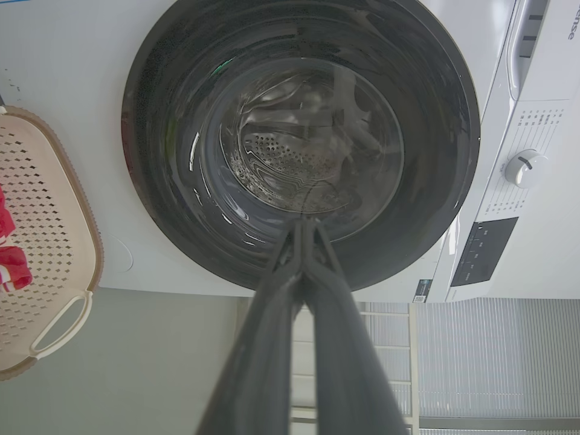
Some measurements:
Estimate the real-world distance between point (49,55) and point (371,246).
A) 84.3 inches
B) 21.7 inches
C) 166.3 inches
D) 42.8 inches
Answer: B) 21.7 inches
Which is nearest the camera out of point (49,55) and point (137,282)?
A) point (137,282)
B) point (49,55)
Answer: B) point (49,55)
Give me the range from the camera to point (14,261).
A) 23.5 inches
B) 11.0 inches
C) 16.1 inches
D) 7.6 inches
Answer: C) 16.1 inches
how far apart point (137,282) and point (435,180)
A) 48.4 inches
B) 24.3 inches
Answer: B) 24.3 inches
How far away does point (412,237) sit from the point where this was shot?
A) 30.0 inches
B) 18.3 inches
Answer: B) 18.3 inches
